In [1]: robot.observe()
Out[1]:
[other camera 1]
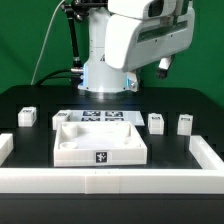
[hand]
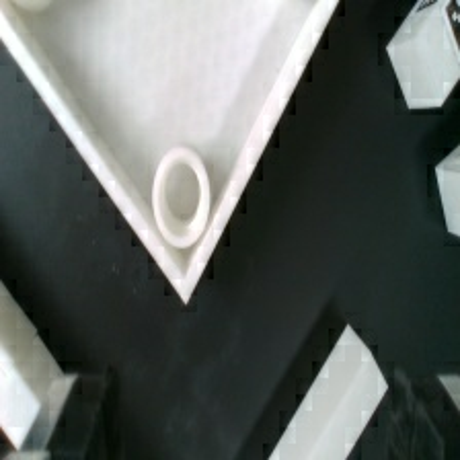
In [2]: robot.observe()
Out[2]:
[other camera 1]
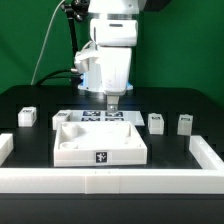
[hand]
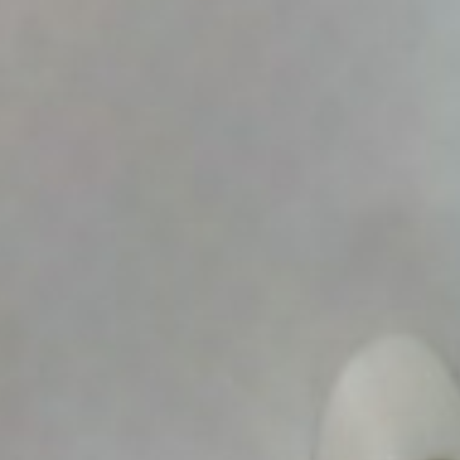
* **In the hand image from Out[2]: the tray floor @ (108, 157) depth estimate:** 154mm
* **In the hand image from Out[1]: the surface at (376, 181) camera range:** 230mm
